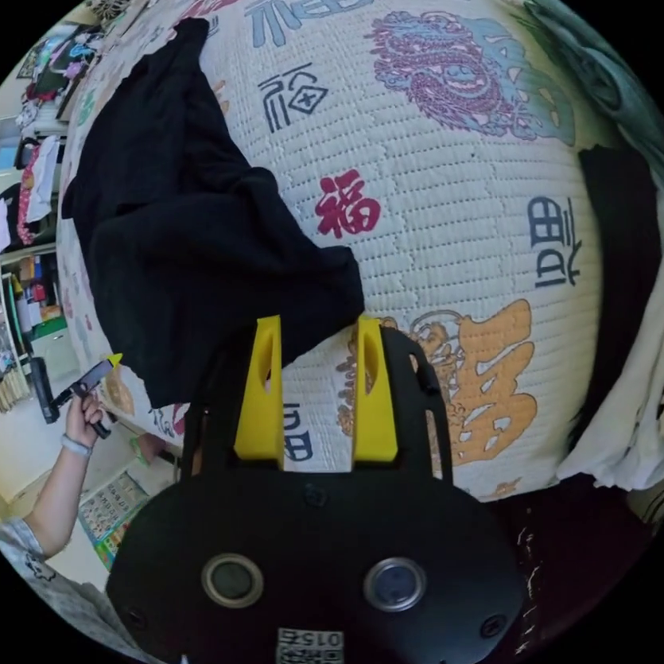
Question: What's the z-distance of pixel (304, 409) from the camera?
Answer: 8.3 inches

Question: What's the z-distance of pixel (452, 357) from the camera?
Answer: 6.1 inches

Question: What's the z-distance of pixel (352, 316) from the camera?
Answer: 6.2 inches

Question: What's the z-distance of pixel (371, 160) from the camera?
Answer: 4.8 inches

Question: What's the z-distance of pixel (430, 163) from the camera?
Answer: 4.5 inches

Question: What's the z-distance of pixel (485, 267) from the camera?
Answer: 5.0 inches

